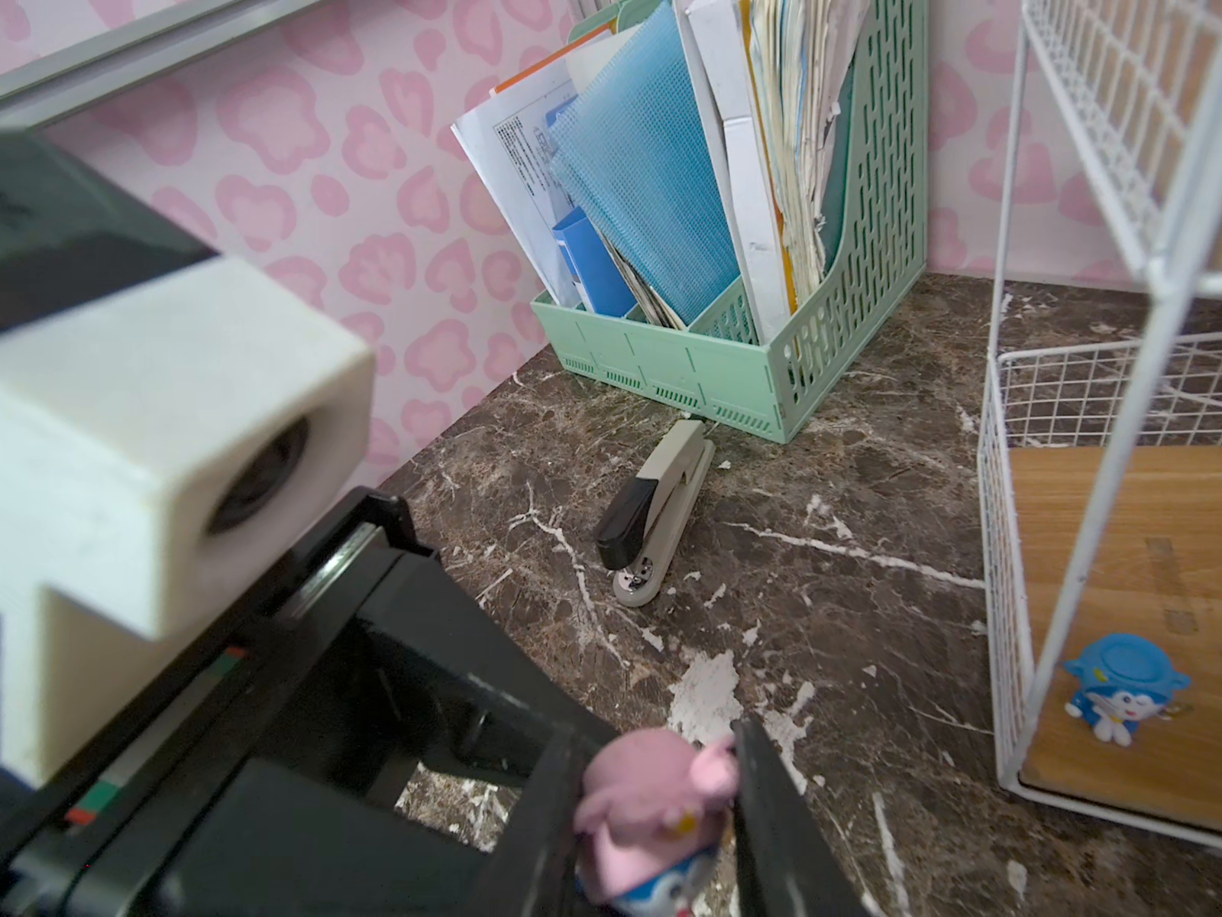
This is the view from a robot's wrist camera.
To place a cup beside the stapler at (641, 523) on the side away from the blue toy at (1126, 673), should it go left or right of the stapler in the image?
left
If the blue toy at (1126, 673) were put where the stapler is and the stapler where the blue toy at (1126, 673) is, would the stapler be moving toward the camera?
yes
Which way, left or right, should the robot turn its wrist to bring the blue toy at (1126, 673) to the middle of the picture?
right
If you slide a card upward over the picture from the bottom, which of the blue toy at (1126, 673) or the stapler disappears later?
the stapler
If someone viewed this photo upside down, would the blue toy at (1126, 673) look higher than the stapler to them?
yes
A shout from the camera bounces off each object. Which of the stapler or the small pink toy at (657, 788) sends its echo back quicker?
the small pink toy
